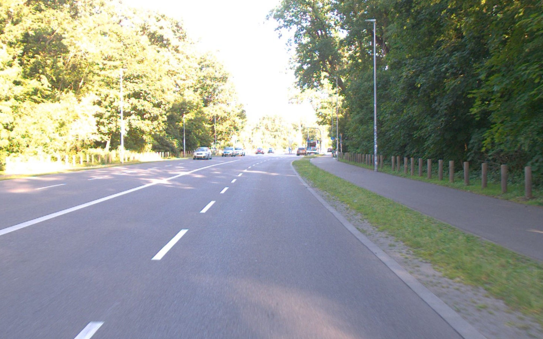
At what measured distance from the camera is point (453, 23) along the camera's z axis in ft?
77.1

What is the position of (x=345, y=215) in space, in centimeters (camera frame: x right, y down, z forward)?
(178, 103, 1464)

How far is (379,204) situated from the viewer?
53.8ft

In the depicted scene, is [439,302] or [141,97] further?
[141,97]

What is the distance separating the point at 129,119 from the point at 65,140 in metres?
17.9

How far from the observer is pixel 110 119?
199 feet

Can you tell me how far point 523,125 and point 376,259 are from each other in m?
11.7

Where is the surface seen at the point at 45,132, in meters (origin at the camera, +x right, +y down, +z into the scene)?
(-17.08, -2.66, 45.74)

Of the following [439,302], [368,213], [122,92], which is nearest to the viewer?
[439,302]

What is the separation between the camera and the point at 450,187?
2245 centimetres

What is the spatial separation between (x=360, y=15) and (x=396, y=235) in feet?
108

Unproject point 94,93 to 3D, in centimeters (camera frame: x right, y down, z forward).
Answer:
(-1723, -702, 5867)

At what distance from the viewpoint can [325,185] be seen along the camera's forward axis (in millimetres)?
25223

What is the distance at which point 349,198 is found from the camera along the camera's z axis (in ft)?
62.7

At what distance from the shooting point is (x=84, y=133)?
50.6 meters

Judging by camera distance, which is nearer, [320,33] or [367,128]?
[367,128]

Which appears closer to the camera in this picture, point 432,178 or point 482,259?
point 482,259

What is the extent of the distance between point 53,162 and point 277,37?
33.5 metres

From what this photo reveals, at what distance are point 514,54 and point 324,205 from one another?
7.37m

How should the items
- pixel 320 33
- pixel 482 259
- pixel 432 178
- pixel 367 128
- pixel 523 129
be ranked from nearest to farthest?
1. pixel 482 259
2. pixel 523 129
3. pixel 432 178
4. pixel 367 128
5. pixel 320 33

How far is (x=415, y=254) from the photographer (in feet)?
29.6

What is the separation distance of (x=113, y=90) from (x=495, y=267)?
185 feet

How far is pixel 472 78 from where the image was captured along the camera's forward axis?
2248 cm
